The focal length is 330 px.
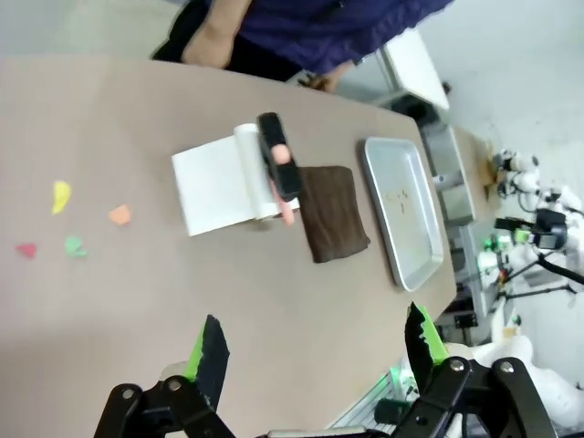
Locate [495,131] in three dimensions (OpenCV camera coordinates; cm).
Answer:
(239.6, -126.6, 337.2)

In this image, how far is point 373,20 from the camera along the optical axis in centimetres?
51.3

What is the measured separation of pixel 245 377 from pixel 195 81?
1.363 ft

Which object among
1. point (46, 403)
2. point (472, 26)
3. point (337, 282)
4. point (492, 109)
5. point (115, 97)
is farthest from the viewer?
point (492, 109)

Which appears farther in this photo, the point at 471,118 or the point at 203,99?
the point at 471,118

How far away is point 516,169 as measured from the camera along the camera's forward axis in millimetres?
1765

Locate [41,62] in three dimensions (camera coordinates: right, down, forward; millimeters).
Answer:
(-299, -203, 261)

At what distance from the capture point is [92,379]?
0.881 feet

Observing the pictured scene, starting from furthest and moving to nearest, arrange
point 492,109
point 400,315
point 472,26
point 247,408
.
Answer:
point 492,109 > point 472,26 > point 400,315 > point 247,408

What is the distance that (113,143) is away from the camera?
0.329m

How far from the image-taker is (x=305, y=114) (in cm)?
59.2

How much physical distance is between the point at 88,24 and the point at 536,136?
164.22 inches

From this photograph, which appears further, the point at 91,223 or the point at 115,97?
the point at 115,97

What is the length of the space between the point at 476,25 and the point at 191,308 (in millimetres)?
3734

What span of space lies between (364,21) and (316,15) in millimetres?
92

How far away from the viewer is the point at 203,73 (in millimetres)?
437

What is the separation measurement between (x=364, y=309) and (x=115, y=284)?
0.450m

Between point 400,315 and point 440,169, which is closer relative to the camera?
point 400,315

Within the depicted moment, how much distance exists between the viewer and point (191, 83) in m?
0.418

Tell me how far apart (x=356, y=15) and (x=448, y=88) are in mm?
3996

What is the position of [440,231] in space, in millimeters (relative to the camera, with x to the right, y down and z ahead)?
(450, -16, 981)

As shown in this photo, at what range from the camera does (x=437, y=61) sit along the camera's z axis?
11.171ft

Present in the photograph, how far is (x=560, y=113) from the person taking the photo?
272.4 centimetres
